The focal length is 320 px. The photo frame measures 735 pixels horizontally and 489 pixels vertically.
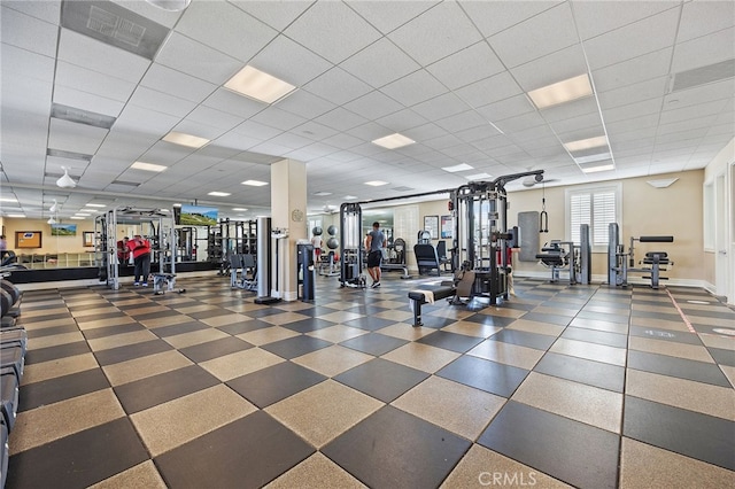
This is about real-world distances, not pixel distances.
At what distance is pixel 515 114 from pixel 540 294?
406 centimetres

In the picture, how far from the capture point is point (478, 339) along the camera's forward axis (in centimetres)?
369

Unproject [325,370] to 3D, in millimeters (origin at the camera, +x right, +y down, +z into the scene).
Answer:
(-372, 1117, 2812)

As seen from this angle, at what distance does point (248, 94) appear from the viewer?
409 cm

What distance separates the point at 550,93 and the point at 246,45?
3.70 metres

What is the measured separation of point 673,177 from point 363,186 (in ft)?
27.7

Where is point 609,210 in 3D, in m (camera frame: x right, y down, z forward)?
(7.12, -1.00, 9.33)

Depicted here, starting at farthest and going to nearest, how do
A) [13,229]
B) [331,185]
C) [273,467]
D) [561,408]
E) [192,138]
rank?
[13,229]
[331,185]
[192,138]
[561,408]
[273,467]

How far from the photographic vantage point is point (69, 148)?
20.0 ft

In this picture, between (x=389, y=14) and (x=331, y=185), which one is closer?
(x=389, y=14)

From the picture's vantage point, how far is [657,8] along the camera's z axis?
2604 mm

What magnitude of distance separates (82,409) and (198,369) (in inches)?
31.9

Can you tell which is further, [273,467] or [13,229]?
[13,229]

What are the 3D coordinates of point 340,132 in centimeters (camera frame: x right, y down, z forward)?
(-46, -192, 544)

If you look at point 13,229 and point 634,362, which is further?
point 13,229

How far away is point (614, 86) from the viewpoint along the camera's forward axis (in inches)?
152

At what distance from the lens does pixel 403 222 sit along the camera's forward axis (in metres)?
14.5

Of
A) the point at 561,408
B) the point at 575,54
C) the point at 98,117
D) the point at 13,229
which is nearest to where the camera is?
the point at 561,408

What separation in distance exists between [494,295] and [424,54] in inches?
160

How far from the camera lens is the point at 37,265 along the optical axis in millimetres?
9531

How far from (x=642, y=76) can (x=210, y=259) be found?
12.8m

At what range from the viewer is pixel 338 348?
3.40 meters

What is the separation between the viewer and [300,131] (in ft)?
17.4
